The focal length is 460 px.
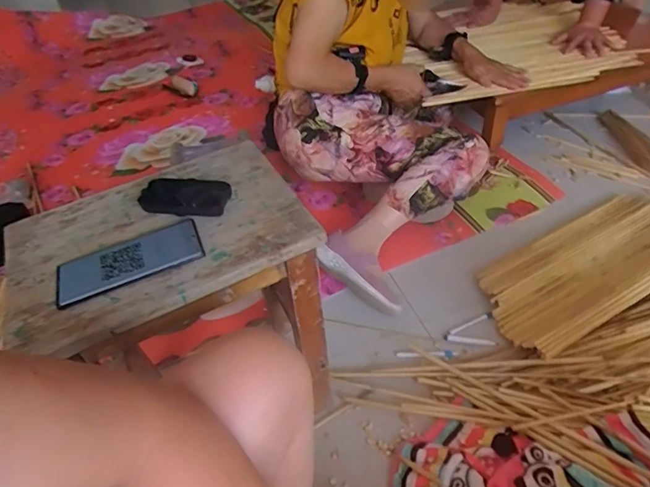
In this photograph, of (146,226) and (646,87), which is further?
(646,87)

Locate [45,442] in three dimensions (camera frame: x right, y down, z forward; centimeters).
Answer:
(-13.4, 9.5, 21.8)

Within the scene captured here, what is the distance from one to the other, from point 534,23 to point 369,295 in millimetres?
1018

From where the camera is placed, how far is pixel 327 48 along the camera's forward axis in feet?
3.286

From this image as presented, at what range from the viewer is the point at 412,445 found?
30.02 inches

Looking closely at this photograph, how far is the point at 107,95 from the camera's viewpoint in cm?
176.6

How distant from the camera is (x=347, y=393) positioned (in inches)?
33.76

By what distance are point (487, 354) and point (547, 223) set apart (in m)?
0.396

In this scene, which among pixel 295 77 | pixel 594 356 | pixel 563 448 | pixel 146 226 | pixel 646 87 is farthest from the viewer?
pixel 646 87

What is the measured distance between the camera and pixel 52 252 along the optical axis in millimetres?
560

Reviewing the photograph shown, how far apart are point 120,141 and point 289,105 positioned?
794 millimetres

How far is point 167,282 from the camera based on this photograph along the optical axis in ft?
1.649

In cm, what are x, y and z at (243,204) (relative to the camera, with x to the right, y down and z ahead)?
(-10.5, -5.1, 59.0)

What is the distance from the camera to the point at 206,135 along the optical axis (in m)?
1.593

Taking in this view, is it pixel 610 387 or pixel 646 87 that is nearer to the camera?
pixel 610 387

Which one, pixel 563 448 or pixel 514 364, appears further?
pixel 514 364

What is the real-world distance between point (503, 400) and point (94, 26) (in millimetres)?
2226

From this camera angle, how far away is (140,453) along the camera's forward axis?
0.883 ft

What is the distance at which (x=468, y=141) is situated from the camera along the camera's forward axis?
105.5 cm

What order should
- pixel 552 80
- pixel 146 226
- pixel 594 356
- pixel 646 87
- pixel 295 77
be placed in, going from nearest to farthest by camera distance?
1. pixel 146 226
2. pixel 594 356
3. pixel 295 77
4. pixel 552 80
5. pixel 646 87

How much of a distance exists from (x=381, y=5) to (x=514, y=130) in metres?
0.644

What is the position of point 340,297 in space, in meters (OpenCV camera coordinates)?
(0.035, 0.124, 1.040)

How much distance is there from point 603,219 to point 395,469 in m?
0.762
